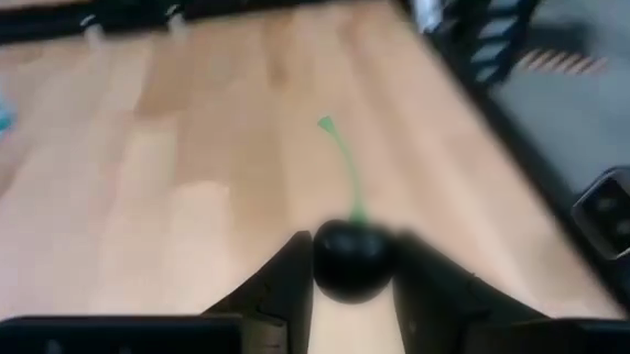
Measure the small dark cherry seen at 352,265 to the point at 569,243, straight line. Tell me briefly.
Around 22.7 cm, point to point.

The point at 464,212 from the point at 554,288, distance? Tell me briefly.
Somewhere around 7.5 cm.

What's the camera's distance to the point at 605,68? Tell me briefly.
143.7 cm from the camera.

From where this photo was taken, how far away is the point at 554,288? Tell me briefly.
Estimated at 22.2 cm.

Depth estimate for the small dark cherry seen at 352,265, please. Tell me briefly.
The depth is 9.3 cm.

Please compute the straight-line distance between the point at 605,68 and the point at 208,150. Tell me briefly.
That's roughly 174.7 cm.

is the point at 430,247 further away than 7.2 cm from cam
yes

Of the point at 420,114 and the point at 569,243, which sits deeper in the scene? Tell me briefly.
The point at 420,114, by depth.

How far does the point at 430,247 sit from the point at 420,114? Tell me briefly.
I get 27.6 cm.

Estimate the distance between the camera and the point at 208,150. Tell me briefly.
I'd say 32.7 cm.

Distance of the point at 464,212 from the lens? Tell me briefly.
Roughly 26.5 cm from the viewpoint.

